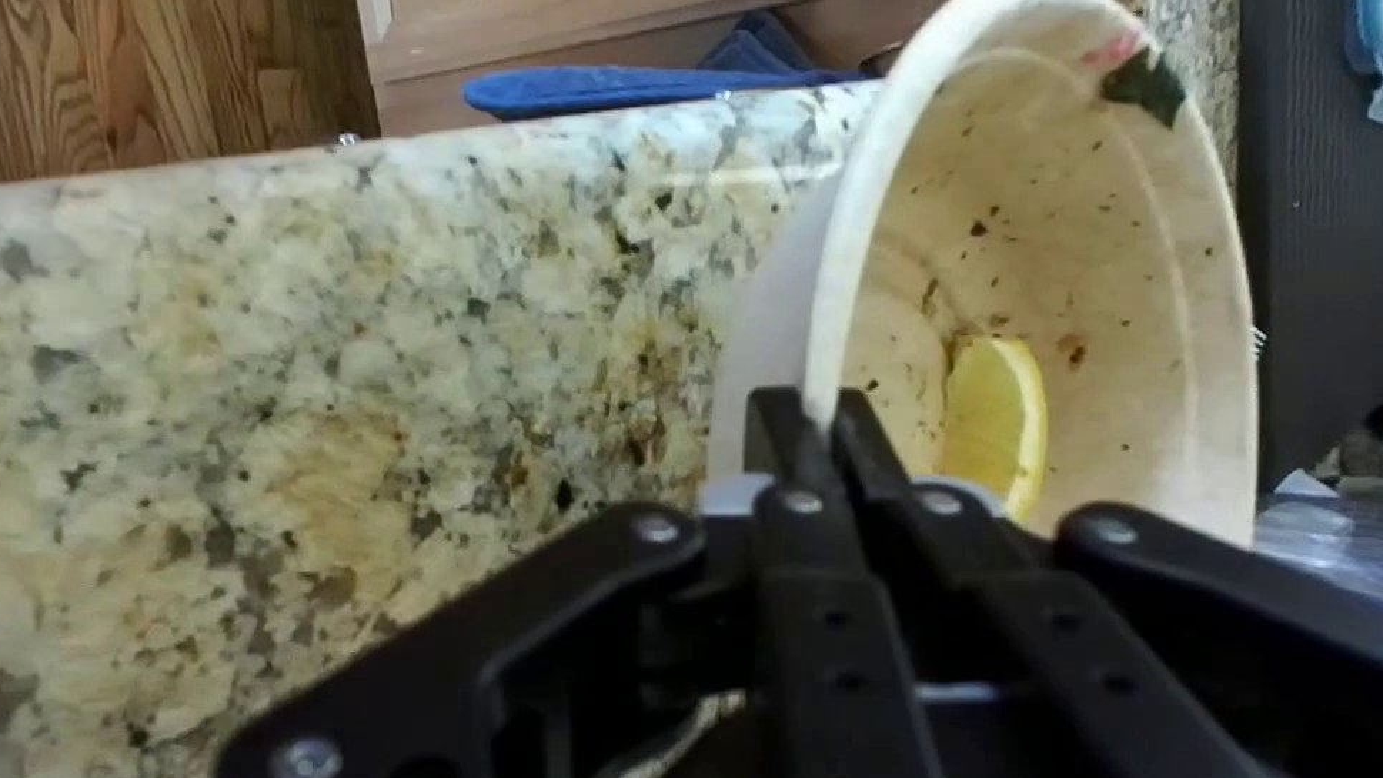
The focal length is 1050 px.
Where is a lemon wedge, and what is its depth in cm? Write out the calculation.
Pixel: (995, 411)
Opposite edges: (944, 422), (1046, 432)
Apparent size = sqrt((1046 - 944)^2 + (432 - 422)^2) = 102 px
Actual size ≈ 2.4 cm
Depth = focal length * actual size / apparent size = 1050 * 2.4 / 102 = 24.7 cm
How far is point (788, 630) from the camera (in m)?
0.095
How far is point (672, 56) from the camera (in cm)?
81.0
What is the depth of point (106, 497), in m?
0.209
